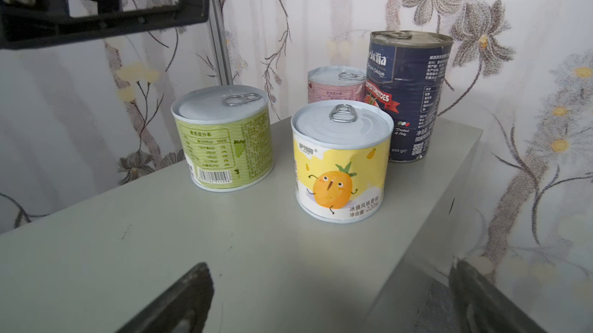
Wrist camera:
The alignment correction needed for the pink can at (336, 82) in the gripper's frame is 1.0 cm to the right and 2.0 cm up.
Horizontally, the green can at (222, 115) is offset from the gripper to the left.
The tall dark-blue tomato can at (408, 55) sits 16.6 cm from the gripper's fingertips.
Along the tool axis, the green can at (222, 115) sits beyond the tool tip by 11.3 cm.
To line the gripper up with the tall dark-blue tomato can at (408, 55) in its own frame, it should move 6.5 cm to the right and 5.5 cm up.
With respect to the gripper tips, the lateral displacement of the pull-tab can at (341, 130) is 1.0 cm to the right.
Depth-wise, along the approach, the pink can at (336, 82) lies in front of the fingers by 20.0 cm.
